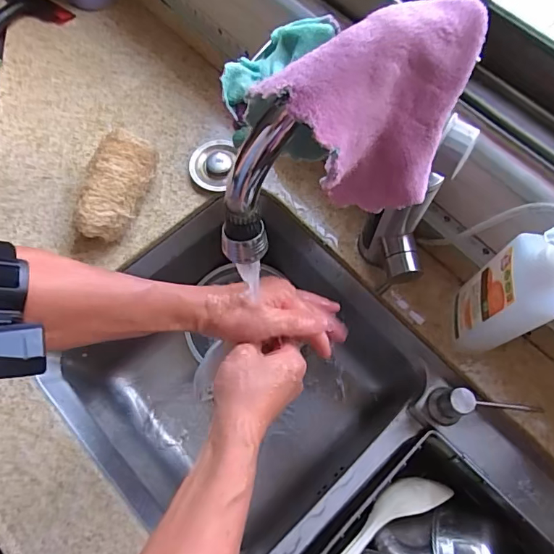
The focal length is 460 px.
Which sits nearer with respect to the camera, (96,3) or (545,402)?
(545,402)

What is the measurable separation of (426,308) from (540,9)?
44.5cm

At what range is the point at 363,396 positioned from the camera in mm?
722

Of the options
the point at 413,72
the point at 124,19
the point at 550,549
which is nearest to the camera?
the point at 413,72

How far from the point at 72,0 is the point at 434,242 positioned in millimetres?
716

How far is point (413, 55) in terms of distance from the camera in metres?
0.251

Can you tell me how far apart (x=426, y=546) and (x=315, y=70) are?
1.711ft

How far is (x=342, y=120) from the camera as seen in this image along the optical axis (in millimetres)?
250

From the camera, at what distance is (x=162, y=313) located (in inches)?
15.97

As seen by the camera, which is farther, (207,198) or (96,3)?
(96,3)

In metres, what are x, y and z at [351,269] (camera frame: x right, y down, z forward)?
(0.099, -0.011, 0.608)

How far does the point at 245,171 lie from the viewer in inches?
11.27

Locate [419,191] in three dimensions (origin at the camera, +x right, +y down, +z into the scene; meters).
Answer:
(0.103, -0.061, 0.330)

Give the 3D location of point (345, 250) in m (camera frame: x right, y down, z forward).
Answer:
(0.091, -0.035, 0.617)

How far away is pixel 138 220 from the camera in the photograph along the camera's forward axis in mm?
621

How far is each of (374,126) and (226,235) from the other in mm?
127

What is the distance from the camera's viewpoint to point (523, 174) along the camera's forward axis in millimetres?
446

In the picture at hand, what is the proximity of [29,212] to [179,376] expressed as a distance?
33.7cm

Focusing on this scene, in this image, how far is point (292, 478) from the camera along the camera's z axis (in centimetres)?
69.1

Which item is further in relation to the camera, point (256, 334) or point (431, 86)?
point (256, 334)

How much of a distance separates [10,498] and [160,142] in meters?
0.484

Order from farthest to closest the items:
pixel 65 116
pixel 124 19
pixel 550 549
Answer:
pixel 124 19 → pixel 65 116 → pixel 550 549

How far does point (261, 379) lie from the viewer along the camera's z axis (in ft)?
1.275
